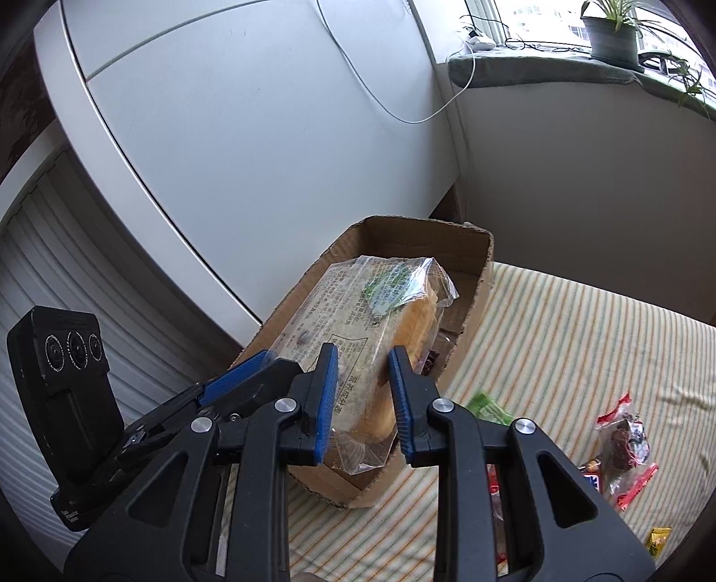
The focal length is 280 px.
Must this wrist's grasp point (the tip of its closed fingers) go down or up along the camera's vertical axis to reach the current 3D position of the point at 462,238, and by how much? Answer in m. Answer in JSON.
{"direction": "up", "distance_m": 0.081}

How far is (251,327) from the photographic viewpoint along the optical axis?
0.332m

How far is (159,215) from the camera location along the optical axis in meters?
0.214

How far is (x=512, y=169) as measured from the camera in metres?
0.559

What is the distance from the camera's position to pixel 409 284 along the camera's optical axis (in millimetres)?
130

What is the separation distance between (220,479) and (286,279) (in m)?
0.319

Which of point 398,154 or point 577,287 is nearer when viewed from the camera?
point 577,287

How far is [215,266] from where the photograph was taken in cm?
28.3

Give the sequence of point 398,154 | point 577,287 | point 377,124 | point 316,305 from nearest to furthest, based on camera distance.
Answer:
point 316,305, point 577,287, point 377,124, point 398,154

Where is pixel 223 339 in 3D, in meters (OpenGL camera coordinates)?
(-0.240, -0.100, -0.442)

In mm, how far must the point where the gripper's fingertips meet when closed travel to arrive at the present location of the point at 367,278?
42

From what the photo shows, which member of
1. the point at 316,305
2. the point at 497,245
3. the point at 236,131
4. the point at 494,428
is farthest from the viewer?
the point at 497,245

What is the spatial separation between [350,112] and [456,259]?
27.5 centimetres

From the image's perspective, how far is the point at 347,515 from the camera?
163 mm

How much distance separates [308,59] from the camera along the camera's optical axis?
0.281 m

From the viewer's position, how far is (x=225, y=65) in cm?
20.9

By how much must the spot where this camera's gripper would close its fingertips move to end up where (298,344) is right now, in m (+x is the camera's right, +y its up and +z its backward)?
(-0.034, 0.004, -0.014)

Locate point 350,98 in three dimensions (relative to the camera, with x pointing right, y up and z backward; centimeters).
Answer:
(-1.4, 28.2, -35.4)

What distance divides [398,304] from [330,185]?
302 mm

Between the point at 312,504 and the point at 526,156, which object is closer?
the point at 312,504

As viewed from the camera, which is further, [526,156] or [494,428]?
[526,156]

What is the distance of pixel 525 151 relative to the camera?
0.502 m

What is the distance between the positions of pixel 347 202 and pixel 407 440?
0.388 m

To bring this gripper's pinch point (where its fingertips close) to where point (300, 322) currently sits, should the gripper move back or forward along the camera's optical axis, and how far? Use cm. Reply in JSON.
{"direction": "forward", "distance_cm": 2.8}

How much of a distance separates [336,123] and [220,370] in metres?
0.465

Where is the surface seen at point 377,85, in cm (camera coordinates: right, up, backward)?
(3.2, 33.8, -38.4)

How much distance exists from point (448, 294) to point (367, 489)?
0.408 ft
